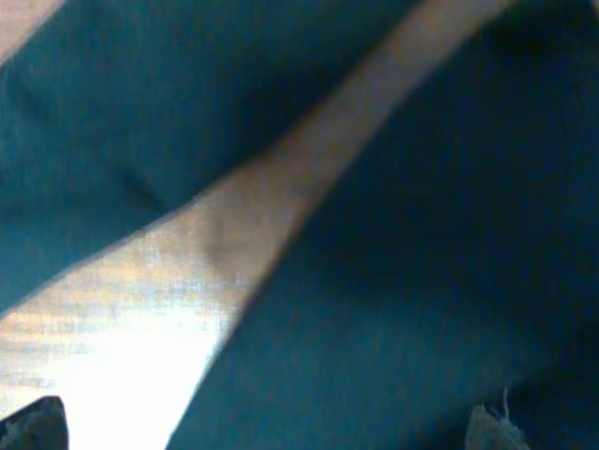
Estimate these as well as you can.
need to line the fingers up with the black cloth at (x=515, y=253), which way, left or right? Right.
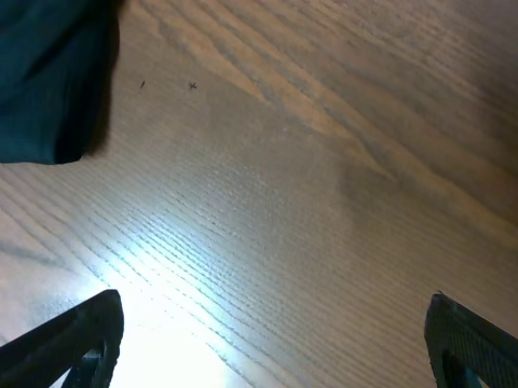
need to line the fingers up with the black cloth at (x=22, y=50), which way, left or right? Left.
